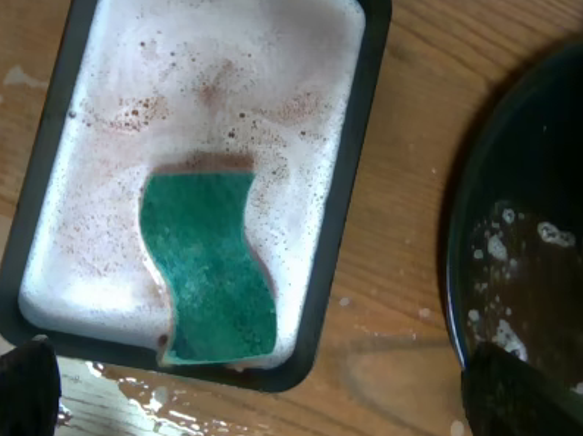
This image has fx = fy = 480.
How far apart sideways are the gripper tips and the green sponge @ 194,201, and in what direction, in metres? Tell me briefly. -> Looks like 0.041 metres to the left.
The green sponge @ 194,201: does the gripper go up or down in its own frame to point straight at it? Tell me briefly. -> Go down.
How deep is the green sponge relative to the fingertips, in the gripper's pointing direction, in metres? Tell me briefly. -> 0.190 metres in the pointing direction.
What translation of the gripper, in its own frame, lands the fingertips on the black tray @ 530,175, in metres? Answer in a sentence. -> Go 0.199 metres to the right, 0.068 metres down and 0.253 metres forward.
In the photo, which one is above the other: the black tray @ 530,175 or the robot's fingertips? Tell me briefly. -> In the photo, the black tray @ 530,175 is above the robot's fingertips.
